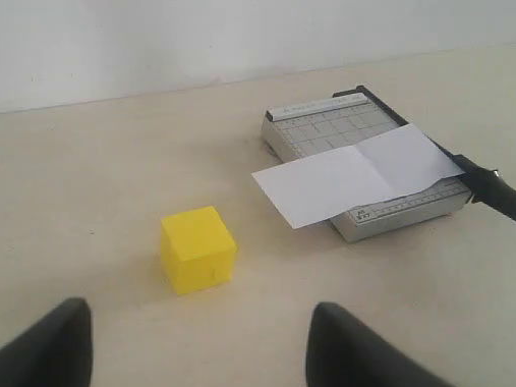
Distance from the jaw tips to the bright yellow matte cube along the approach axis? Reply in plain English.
Roughly 34.6 centimetres.
